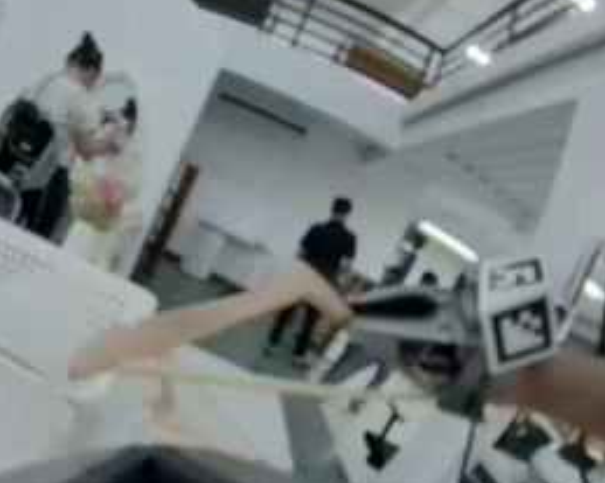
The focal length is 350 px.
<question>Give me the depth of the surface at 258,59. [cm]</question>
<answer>338 cm.</answer>
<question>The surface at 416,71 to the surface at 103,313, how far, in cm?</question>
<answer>432 cm.</answer>
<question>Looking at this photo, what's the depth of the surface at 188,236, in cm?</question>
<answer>447 cm.</answer>
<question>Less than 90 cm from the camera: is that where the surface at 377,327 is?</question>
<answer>Yes.</answer>
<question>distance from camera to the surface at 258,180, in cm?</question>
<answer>461 cm.</answer>
